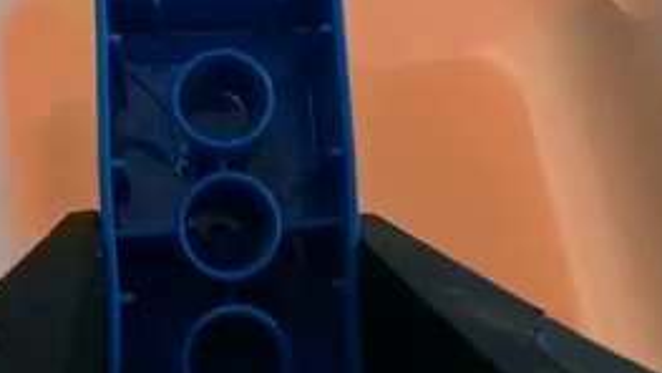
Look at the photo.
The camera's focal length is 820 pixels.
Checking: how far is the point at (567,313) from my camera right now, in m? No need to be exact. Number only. 0.28
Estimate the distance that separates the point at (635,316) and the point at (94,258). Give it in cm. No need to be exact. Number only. 21
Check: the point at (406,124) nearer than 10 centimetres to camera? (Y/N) N
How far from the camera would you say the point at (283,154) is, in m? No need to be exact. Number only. 0.11
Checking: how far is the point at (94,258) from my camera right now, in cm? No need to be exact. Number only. 9
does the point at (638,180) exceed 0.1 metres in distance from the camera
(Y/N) Y
